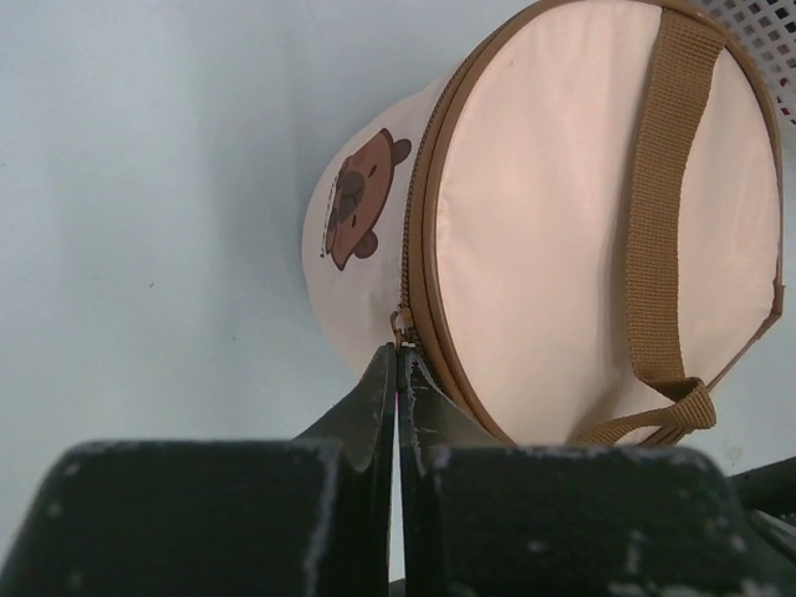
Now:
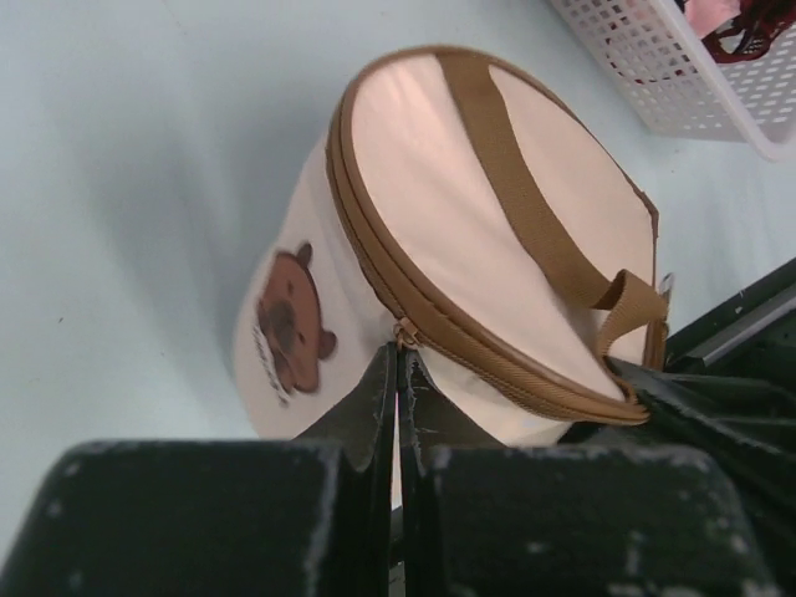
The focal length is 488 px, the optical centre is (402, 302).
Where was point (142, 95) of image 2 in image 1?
[269, 86]
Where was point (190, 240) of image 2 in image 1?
[284, 230]
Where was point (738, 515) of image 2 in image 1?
on the gripper
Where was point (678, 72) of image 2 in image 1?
out of view
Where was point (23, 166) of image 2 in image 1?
[153, 137]
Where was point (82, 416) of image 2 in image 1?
[148, 381]
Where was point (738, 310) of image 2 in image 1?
out of view
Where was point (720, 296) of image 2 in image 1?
out of view
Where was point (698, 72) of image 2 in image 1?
out of view
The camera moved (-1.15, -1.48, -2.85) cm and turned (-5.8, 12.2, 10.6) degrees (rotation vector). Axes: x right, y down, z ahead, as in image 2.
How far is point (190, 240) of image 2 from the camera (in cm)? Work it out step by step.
Same point in image 1: (284, 230)
Lens distortion: small
Corrected for the turn = (284, 230) rotated by (5.8, -12.2, -10.6) degrees = (145, 206)
Parallax in x = 145 - 190 = -45 px
Pixels from centre = 145 - 402 = -257 px
Depth = (focal length * move right - pixels from centre * move ahead) / parallax = (488 * (-1.15) - (-257) * (-2.85)) / (-45) = (-561.2 - 732.45) / (-45) = -1293.65 / (-45) = 28.7 cm
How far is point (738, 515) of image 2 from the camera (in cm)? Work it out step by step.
Same point in image 1: it moves with the camera, so can't triangulate
Depth ~ 3.2 cm
